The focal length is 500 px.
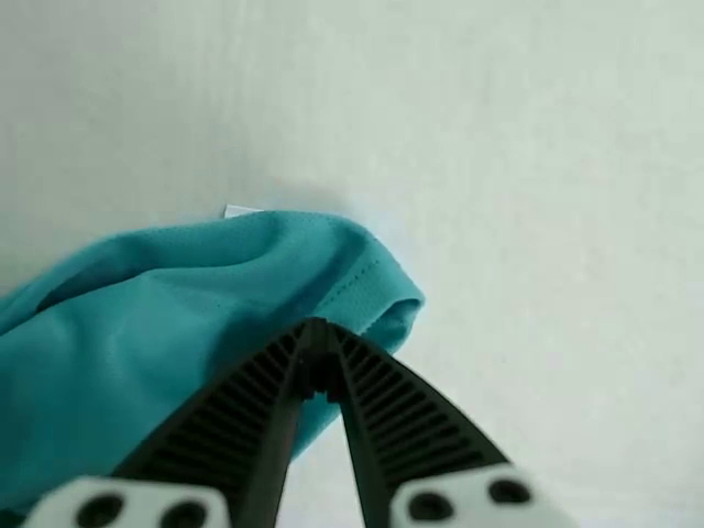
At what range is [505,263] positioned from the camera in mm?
154

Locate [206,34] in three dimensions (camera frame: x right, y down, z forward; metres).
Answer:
(-0.040, -0.063, 0.138)

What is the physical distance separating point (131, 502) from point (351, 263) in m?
0.080

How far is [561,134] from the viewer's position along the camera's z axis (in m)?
0.145

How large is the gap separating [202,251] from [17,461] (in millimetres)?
74

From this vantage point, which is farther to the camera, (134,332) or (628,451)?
(628,451)

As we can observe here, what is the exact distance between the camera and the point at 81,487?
0.072m

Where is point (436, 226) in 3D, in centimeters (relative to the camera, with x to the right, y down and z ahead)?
(2.6, -1.1, 15.1)

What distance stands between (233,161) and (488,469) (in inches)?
4.22

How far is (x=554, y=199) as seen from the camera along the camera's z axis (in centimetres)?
14.9

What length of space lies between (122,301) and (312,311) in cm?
5.0

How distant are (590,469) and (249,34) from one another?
17.6cm

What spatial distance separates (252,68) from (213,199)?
39 millimetres

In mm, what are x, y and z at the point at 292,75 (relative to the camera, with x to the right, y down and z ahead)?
(-17, -53, 140)

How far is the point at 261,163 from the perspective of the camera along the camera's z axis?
14.6 cm

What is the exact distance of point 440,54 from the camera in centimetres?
13.9

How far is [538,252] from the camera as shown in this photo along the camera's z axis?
0.502 feet

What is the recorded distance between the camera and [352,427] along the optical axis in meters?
0.097

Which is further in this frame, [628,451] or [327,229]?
[628,451]

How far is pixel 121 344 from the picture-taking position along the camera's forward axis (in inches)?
5.15
